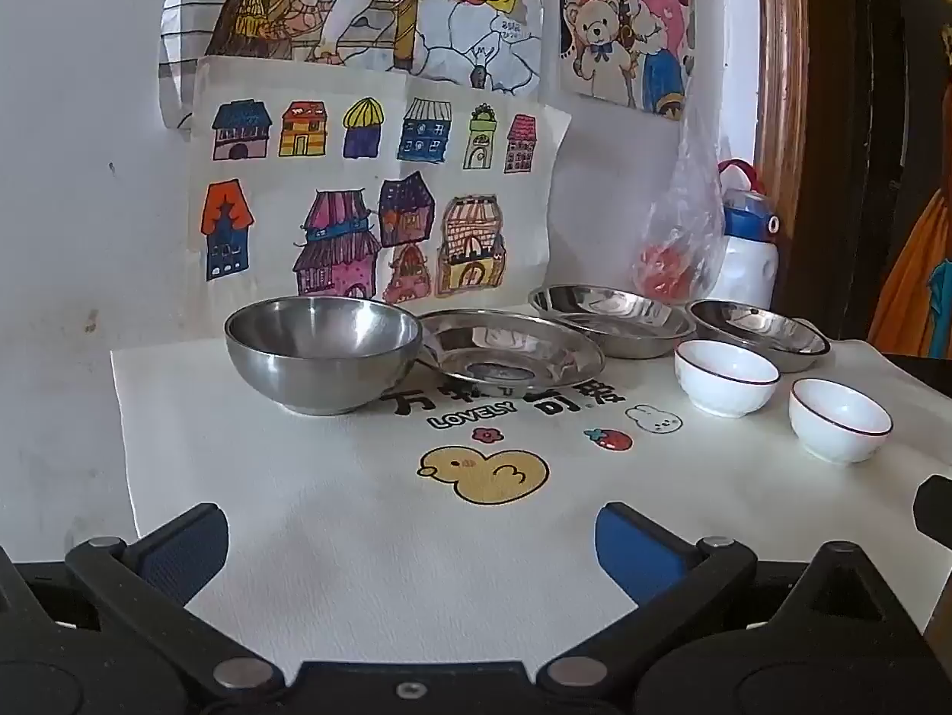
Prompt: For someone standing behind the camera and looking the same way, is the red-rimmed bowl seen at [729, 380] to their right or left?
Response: Right.

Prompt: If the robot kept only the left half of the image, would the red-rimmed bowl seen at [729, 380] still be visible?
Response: No.

